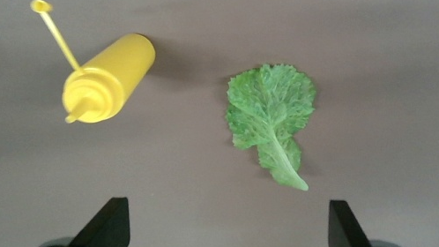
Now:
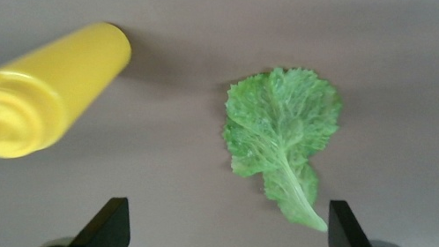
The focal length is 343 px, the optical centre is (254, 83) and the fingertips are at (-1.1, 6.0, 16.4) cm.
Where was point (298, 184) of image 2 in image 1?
[284, 154]
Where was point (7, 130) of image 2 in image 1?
[92, 104]
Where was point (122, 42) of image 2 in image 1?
[149, 48]
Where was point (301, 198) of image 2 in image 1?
[287, 165]
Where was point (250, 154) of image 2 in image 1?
[247, 132]
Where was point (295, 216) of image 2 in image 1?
[283, 179]
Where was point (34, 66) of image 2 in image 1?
[102, 63]
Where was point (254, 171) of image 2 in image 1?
[250, 144]
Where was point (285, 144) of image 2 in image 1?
[273, 122]
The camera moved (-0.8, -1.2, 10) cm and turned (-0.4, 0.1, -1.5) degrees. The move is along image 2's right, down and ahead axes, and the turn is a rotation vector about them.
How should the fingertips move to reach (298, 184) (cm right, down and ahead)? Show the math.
In image 1: (284, 154)
Lens distortion: small
With the camera's turn undone = (284, 154) rotated by (0.4, -0.1, 1.5) degrees = (282, 152)
Parallax in y = 152 − 184 = -32 px
Pixels from centre = 152 − 83 = 69 px
Depth = (focal length × move down − pixels from centre × move ahead) / parallax = (343 × (-1.2) − 69 × 10) / (-32) = (-411.6 − 690) / (-32) = -1101.6 / (-32) = 34.4 cm
Right of the camera = (x − centre x) × depth / focal length = (298 − 254) × 34.4 / 343 = 4.4 cm
Down from the camera = (y − centre y) × depth / focal length = (184 − 83) × 34.4 / 343 = 10.1 cm
From the fingertips = (right, down, depth) − fingertips = (4.4, 10.1, 34.4) − (-1.1, 6.0, 16.4) = (5.5, 4.1, 18.0) cm
If I closed now, would that point be between the fingertips? no
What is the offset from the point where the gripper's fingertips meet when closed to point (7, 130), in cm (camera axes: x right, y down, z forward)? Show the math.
In image 1: (92, 104)
Lens distortion: small
With the camera's turn undone = (92, 104) rotated by (0.4, -0.1, 1.5) degrees = (91, 97)
Parallax in x = 91 − 7 = 84 px
Pixels from centre = 91 − 254 = -163 px
Depth = (focal length × move right − pixels from centre × move ahead) / parallax = (343 × (-0.8) − (-163) × 10) / 84 = (-274.4 − (-1630)) / 84 = 1355.6 / 84 = 16.1 cm
Right of the camera ≈ -11.7 cm
Down from the camera ≈ 2.3 cm
From the fingertips = (right, down, depth) − fingertips = (-11.7, 2.3, 16.1) − (-1.1, 6.0, 16.4) = (-10.6, -3.7, -0.3) cm
If I closed now, would that point be between the fingertips? no
